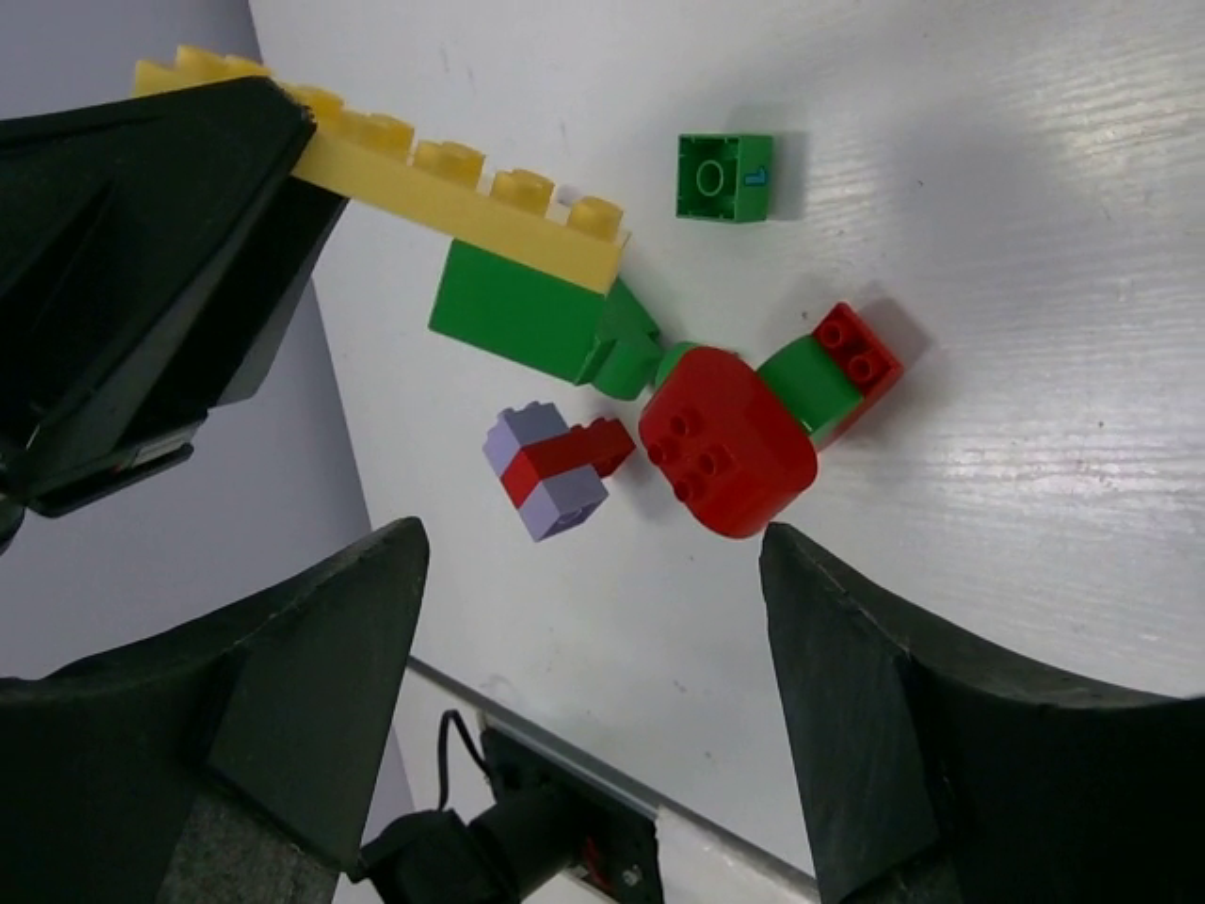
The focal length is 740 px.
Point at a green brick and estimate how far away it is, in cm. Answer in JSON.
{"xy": [567, 330], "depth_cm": 14.8}
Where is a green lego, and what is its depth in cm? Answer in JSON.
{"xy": [722, 168], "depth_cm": 27.7}
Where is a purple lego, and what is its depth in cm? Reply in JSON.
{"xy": [562, 500], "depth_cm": 34.6}
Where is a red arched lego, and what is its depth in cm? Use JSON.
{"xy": [735, 456], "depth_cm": 23.7}
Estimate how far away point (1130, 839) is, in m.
0.05
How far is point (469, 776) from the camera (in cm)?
65.8
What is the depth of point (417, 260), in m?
0.51
